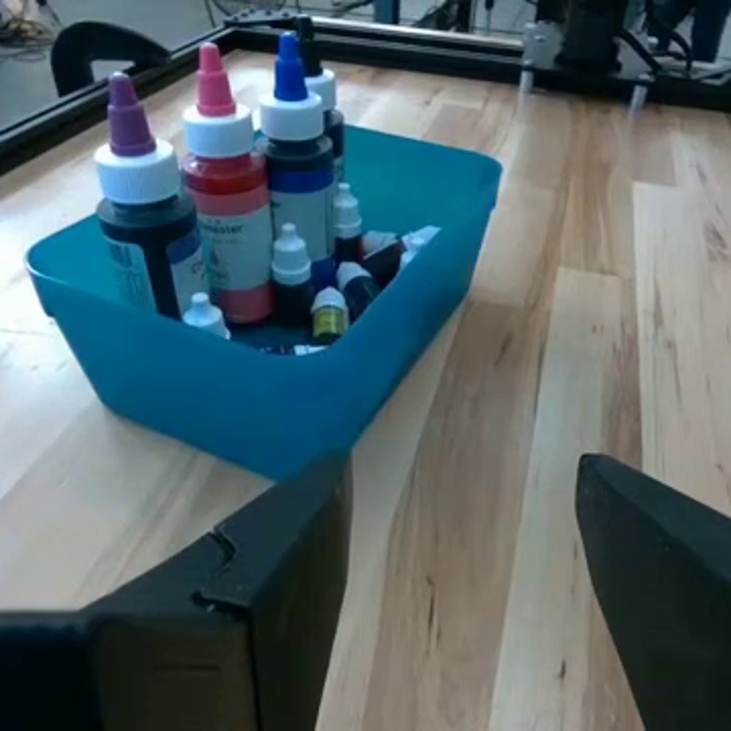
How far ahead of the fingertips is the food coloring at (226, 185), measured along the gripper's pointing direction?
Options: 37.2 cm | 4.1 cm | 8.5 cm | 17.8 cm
17.8 cm
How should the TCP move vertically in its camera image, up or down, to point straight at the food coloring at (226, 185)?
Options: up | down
up
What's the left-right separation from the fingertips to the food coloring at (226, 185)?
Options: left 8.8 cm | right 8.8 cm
left 8.8 cm
